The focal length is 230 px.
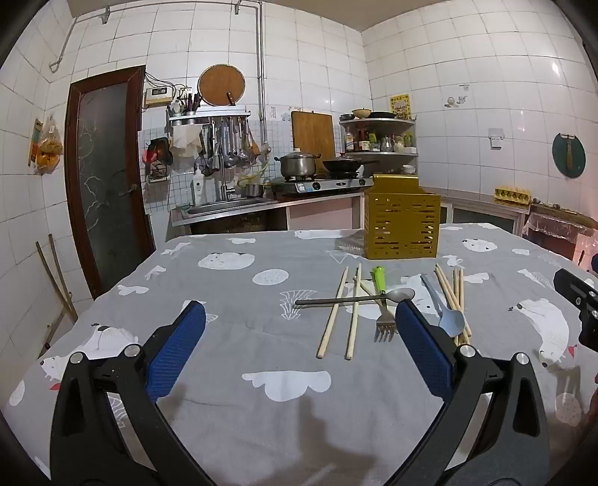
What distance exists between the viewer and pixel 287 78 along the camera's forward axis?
5.418 feet

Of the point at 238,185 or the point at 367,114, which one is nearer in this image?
the point at 238,185

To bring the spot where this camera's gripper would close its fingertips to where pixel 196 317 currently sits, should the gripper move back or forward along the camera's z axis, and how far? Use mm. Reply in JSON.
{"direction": "back", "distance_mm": 35}

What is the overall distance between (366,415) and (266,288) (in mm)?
249

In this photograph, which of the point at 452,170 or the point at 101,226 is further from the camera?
the point at 452,170

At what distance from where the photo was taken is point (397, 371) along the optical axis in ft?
0.581

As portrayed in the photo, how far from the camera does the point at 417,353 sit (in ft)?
0.257

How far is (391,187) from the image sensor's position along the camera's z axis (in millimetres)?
470

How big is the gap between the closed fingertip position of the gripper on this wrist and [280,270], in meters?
0.288

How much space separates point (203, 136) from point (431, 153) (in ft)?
6.384

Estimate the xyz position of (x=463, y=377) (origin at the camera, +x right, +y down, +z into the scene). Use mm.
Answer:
(51, 43, 48)

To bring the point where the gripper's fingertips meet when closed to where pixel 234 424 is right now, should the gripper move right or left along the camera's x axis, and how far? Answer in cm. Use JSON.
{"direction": "left", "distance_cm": 5.1}

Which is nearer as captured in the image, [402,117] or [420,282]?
[420,282]

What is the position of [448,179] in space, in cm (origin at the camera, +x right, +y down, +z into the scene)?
(134.5, -53.0, 172.3)

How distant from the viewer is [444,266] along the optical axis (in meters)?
0.374

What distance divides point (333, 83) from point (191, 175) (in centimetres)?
160.9

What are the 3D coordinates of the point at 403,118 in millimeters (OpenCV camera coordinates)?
(1058, -1213, 1937)

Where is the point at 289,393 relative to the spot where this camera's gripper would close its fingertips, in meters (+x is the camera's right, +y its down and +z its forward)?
(-0.008, 0.099, 0.036)

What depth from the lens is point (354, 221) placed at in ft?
5.375

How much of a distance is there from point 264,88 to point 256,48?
1.411 feet

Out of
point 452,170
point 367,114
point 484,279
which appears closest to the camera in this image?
point 484,279

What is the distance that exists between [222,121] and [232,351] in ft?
5.295

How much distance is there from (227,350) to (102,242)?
1690 mm

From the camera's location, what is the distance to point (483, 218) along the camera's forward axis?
110.3cm

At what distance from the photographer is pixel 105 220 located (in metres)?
1.217

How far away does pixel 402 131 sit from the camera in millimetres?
1967

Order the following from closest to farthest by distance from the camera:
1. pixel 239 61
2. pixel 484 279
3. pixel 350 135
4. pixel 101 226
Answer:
pixel 484 279 < pixel 101 226 < pixel 239 61 < pixel 350 135
